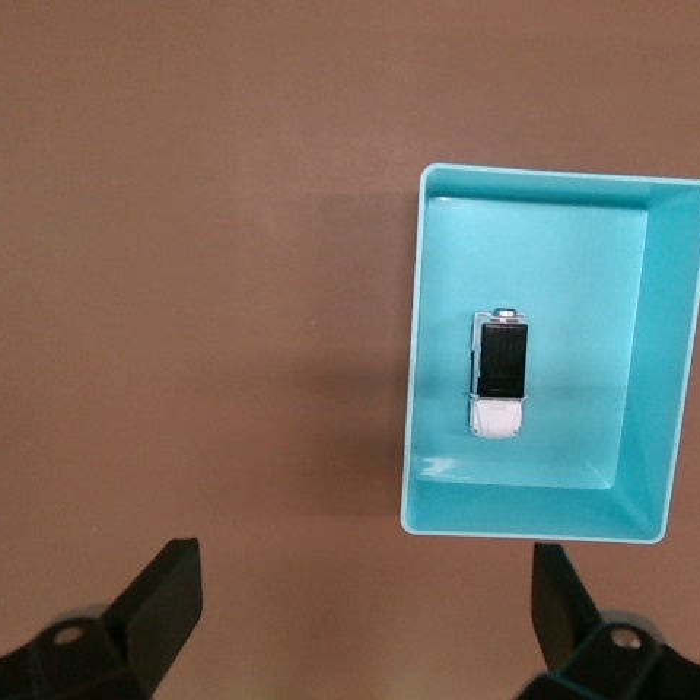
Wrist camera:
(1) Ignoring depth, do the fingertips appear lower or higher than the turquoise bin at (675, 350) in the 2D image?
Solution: lower
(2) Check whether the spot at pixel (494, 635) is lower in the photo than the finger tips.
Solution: yes
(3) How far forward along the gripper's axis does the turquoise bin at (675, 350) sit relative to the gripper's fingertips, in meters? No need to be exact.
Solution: about 0.33 meters
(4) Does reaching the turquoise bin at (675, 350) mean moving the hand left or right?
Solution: right
